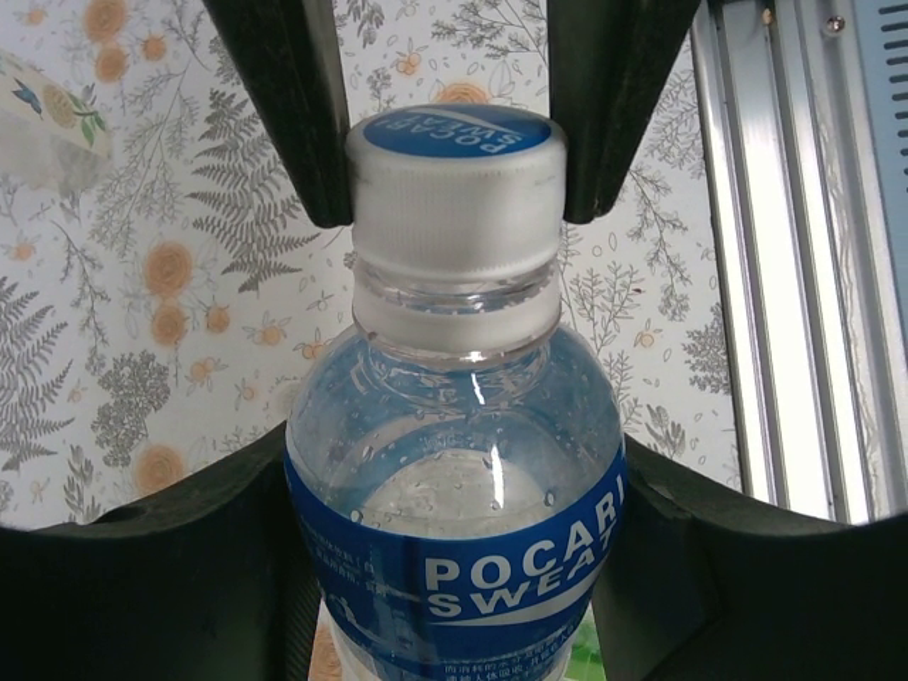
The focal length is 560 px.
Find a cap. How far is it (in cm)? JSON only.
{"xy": [458, 183], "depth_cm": 6.2}
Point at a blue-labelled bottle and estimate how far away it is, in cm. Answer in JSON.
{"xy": [456, 443], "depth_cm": 8.0}
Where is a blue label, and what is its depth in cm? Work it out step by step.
Location: (440, 131)
Endpoints: (363, 131), (551, 131)
Apparent size = 551 - 363 = 188 px
Actual size: about 2.4 cm
Distance from the camera = focal length * actual size / apparent size = 560 * 2.4 / 188 = 7.1 cm
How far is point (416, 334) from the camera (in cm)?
7.5
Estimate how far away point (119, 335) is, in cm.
40.5
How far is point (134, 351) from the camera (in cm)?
40.2
